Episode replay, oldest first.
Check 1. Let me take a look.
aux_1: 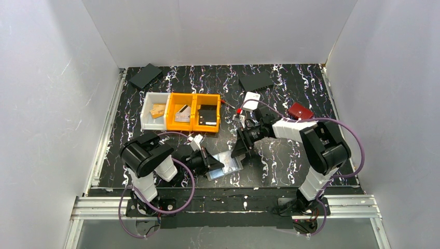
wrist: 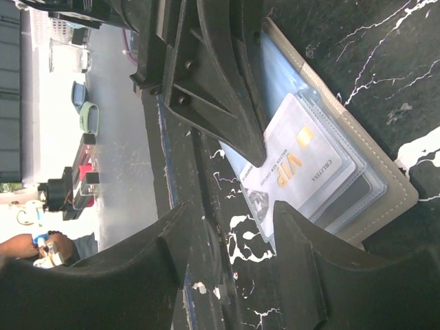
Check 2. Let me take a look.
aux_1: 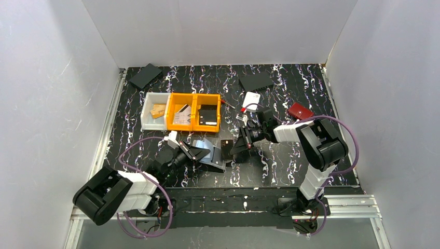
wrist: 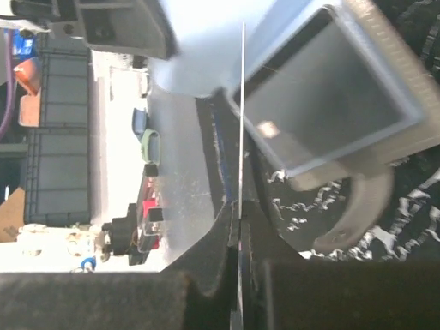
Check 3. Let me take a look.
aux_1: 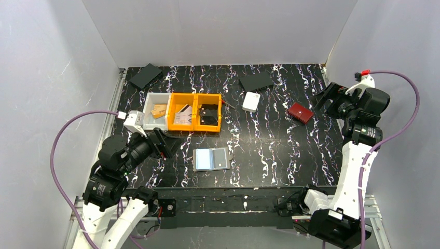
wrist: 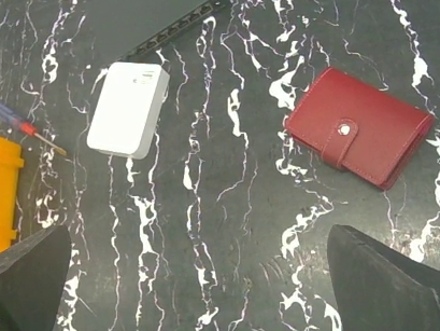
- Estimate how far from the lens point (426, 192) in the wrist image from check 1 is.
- 12.8 centimeters
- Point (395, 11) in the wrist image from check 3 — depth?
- 45.2 centimeters
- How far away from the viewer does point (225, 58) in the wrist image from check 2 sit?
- 16.5 centimeters
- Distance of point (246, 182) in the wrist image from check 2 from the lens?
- 35.5 centimeters
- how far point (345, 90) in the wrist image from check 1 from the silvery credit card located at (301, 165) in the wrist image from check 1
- 4.9 centimeters
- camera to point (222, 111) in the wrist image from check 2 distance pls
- 41.0 centimeters
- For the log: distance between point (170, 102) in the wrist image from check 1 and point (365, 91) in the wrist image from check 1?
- 12.4 centimeters
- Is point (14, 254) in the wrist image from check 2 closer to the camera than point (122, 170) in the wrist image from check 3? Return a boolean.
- false
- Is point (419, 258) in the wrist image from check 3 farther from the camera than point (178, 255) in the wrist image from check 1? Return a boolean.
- true
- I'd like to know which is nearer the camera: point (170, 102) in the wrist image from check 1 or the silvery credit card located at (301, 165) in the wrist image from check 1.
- the silvery credit card located at (301, 165) in the wrist image from check 1
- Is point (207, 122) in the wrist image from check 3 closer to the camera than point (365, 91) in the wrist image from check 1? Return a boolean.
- false
